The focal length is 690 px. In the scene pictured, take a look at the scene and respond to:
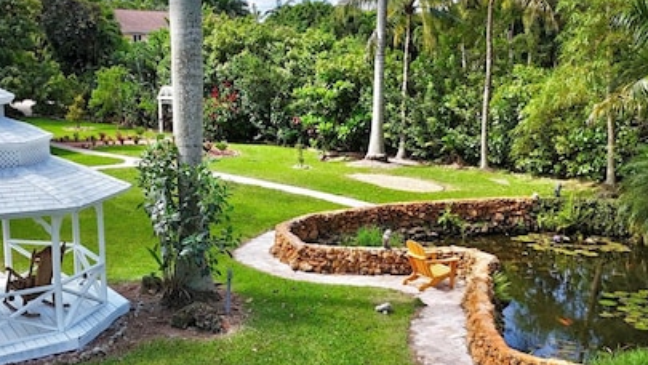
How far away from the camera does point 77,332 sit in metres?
7.88

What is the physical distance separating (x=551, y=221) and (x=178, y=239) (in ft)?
31.5

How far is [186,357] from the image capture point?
7.68 metres

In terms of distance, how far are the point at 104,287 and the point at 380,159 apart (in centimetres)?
1549

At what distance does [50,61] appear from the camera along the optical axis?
3005cm

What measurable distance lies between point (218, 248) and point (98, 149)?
56.2ft

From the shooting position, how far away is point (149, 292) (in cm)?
983

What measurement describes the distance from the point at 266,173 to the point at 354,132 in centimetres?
558

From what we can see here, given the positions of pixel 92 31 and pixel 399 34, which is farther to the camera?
pixel 92 31

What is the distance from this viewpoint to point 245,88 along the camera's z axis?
2842 cm

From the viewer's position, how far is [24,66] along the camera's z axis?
2700cm

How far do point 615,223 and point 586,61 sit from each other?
3675 mm

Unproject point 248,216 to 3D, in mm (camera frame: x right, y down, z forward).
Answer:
(-1692, 772, 15350)

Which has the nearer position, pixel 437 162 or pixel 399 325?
pixel 399 325

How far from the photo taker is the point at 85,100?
1383 inches

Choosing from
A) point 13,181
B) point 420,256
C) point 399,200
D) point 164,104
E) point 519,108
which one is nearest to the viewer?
point 13,181

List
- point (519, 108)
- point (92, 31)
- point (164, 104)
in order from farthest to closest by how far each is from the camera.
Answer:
1. point (92, 31)
2. point (164, 104)
3. point (519, 108)

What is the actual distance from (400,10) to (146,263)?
14.4 meters

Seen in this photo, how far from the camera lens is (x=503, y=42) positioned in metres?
27.1

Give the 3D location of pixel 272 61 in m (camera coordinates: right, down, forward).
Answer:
(-2.14, -4.97, 28.67)

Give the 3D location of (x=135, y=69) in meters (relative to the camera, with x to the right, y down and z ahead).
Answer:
(-9.67, -5.78, 34.85)

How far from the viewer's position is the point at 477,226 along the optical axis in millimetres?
15814

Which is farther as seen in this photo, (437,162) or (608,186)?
(437,162)
